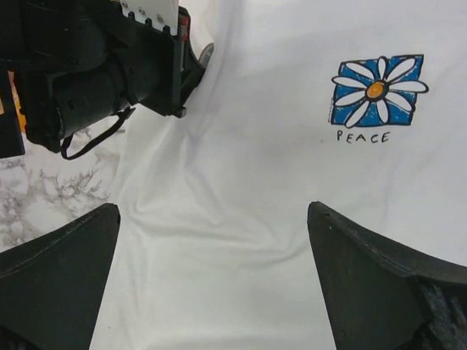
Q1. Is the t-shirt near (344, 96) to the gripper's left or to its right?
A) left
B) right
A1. B

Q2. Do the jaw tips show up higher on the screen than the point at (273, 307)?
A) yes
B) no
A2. A

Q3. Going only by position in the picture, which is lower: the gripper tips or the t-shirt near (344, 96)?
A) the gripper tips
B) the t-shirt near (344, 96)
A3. A

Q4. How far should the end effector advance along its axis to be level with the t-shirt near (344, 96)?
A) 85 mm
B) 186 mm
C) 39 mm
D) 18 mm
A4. B

